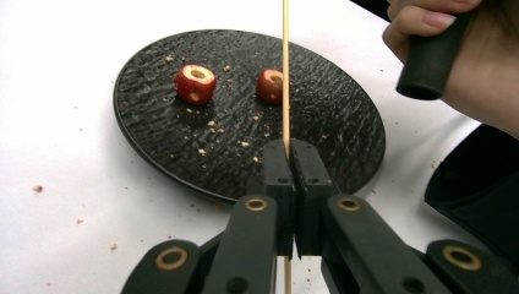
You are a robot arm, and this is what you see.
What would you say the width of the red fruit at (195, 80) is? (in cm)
Around 3 centimetres across.
